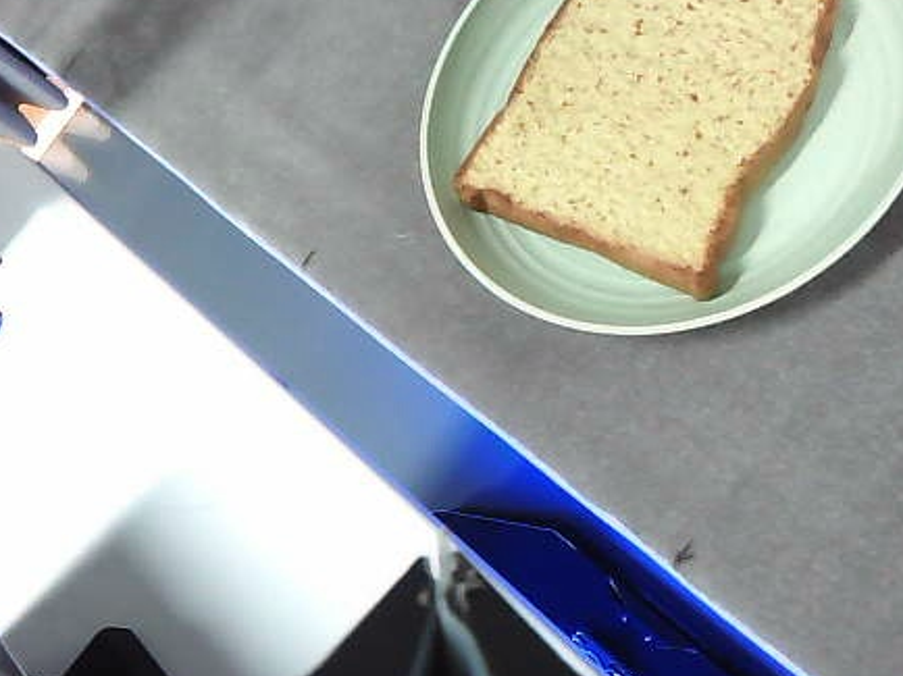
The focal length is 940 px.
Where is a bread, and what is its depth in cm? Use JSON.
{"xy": [656, 100], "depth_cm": 36.0}
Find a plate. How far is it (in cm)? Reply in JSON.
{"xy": [895, 140], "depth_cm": 33.0}
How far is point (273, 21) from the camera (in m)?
0.48
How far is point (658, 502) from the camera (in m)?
0.34
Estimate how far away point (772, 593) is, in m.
0.32
